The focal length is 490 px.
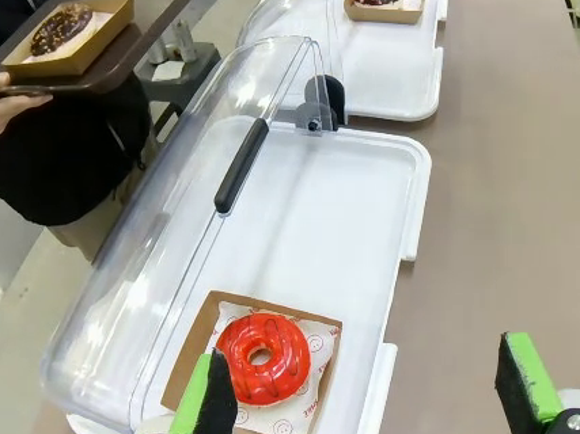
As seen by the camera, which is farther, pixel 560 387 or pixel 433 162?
pixel 433 162

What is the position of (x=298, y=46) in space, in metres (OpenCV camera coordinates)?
(0.007, -0.178, 0.497)

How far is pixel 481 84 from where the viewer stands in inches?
27.41

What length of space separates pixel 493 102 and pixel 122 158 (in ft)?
2.135

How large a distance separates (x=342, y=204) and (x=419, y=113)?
0.171 meters

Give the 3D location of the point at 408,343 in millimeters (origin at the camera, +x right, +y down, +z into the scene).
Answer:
(117, 128, 475)

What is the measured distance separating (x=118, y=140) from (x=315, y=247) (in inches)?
19.36

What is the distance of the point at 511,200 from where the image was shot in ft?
1.849

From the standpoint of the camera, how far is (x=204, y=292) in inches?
20.95

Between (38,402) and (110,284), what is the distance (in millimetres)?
1320

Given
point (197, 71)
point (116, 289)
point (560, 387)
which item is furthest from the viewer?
point (197, 71)

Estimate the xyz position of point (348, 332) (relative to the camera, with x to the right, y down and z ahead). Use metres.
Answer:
(0.058, 0.117, 0.485)

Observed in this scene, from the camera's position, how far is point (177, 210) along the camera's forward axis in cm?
38.2

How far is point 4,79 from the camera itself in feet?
1.619

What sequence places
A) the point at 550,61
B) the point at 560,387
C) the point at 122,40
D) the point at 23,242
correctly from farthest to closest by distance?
the point at 23,242
the point at 550,61
the point at 122,40
the point at 560,387

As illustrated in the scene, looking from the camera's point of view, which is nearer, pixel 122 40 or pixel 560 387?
pixel 560 387

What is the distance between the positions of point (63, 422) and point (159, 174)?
282 millimetres

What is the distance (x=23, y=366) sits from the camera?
1450mm

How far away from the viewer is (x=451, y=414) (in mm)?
425

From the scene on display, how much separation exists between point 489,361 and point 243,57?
0.405 meters

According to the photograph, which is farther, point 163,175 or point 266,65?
point 266,65

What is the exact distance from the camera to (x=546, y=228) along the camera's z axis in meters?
0.532

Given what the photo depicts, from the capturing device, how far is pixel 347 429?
425 mm
